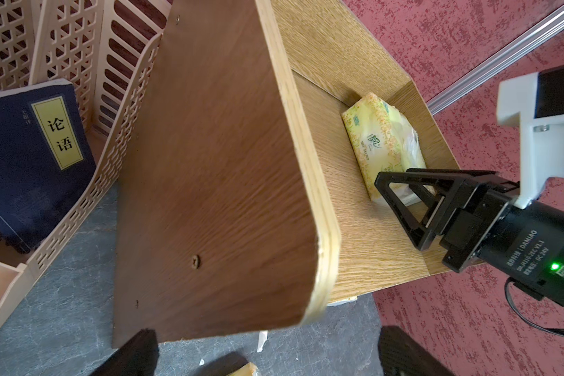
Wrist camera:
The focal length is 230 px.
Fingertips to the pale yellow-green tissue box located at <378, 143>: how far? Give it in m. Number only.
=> 0.255
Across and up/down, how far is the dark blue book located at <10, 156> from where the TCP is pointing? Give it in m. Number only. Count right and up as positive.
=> [-0.280, +0.020]
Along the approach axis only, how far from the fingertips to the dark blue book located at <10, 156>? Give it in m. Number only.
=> 0.187
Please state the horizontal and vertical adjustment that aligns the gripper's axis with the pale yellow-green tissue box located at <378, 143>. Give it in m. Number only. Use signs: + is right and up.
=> [+0.131, +0.024]
